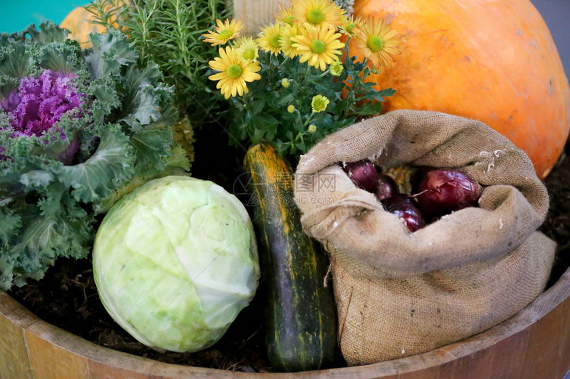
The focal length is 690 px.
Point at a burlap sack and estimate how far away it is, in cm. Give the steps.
Location: (436, 255)
Edge pixels: (297, 172), (539, 293)
Apparent span = sqrt((539 - 297)^2 + (293 - 172)^2) = 271 px
Physical span ≈ 28.1 cm
Distance from the camera = focal length * physical span / apparent span = 690 * 28.1 / 271 = 71.5 cm
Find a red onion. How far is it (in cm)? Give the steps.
Location: (446, 192)
Edge pixels: (415, 196), (482, 188)
Apparent span = sqrt((482 - 415)^2 + (196 - 188)^2) = 67 px
Physical span ≈ 7.4 cm
Distance from the camera = focal length * physical span / apparent span = 690 * 7.4 / 67 = 76.2 cm
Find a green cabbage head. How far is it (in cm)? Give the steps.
Location: (176, 263)
Edge pixels: (164, 349), (188, 177)
Apparent span = sqrt((188 - 164)^2 + (349 - 177)^2) = 174 px
Physical span ≈ 18.7 cm
Distance from the camera = focal length * physical span / apparent span = 690 * 18.7 / 174 = 74.2 cm
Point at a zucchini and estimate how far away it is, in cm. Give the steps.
Location: (289, 270)
Edge pixels: (264, 143), (309, 369)
Apparent span = sqrt((309 - 264)^2 + (369 - 143)^2) = 230 px
Physical span ≈ 26.1 cm
Distance from the camera = focal length * physical span / apparent span = 690 * 26.1 / 230 = 78.3 cm
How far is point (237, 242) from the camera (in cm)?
76.8
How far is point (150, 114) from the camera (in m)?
0.764
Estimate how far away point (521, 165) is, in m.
0.767
